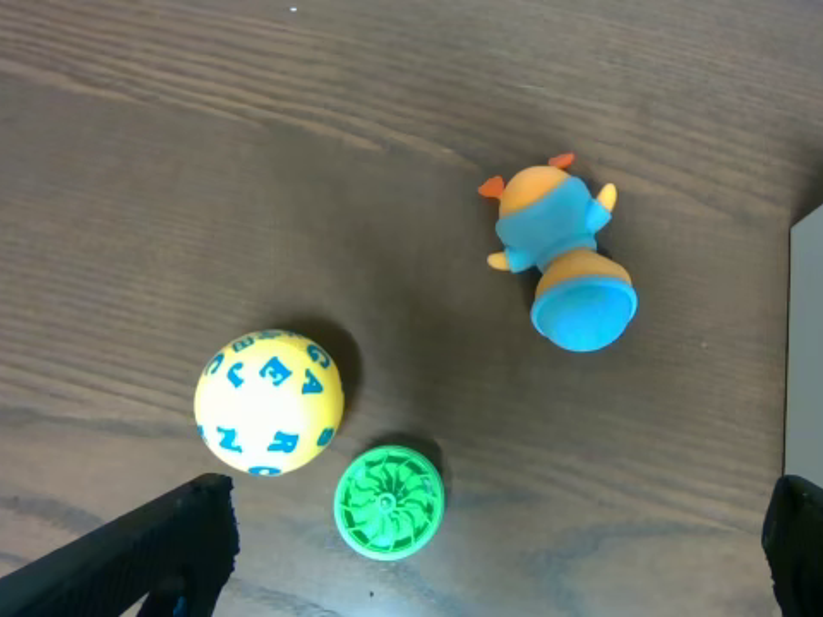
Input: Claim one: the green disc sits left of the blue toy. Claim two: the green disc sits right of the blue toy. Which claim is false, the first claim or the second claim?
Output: The second claim
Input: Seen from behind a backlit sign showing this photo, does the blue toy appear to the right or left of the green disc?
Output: Left
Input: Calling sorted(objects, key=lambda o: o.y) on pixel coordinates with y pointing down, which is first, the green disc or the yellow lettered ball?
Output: The yellow lettered ball
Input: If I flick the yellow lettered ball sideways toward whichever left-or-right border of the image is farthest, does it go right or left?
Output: Right
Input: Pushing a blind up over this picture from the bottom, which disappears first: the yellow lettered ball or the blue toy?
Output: The yellow lettered ball
